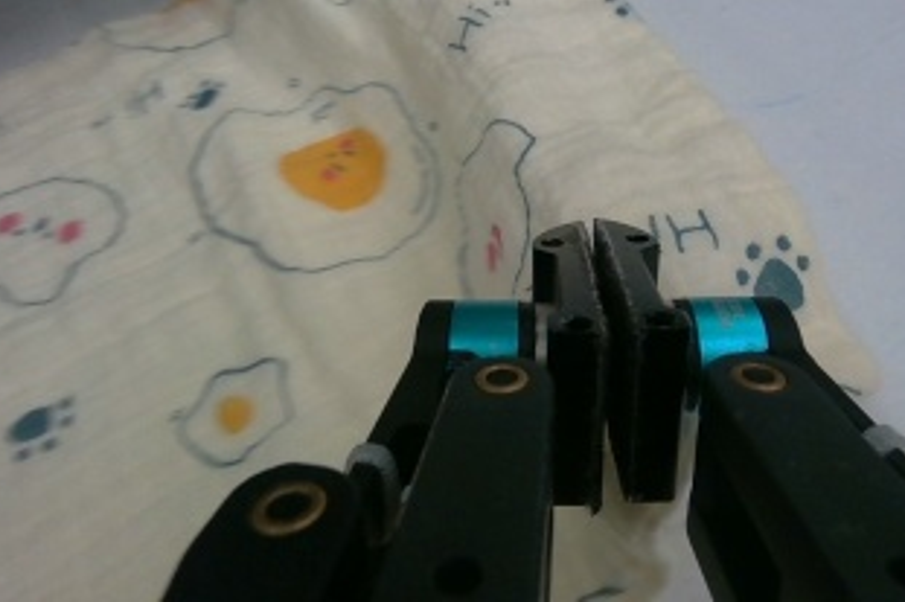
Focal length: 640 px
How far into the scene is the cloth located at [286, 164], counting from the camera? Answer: 8.2in
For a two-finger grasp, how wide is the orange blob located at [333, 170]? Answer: 1.2in
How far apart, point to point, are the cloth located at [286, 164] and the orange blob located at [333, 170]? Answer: 0.7in
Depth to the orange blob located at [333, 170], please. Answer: 8.1in
